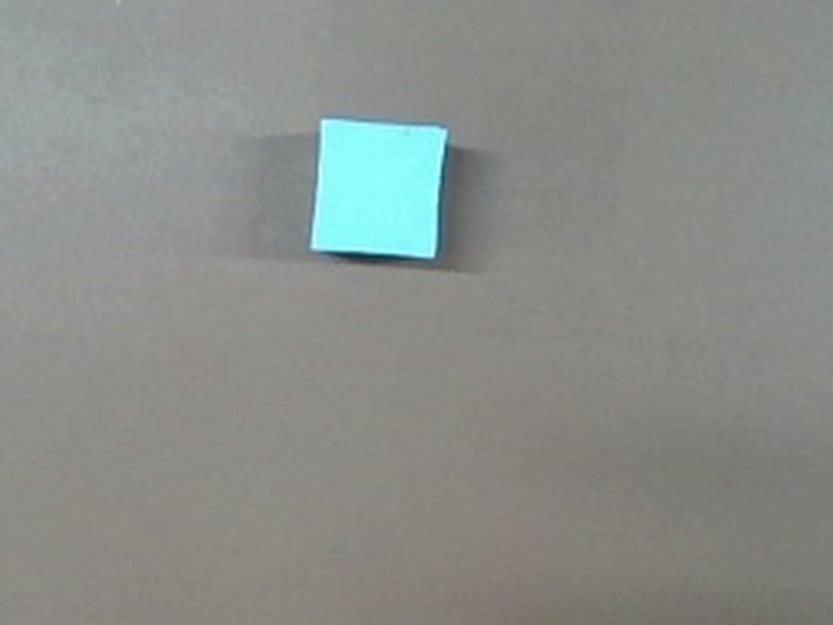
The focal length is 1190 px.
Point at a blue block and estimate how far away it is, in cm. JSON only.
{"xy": [375, 170], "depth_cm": 54.5}
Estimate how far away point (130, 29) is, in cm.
59.7
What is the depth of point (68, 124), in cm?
60.8
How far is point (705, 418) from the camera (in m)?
0.62
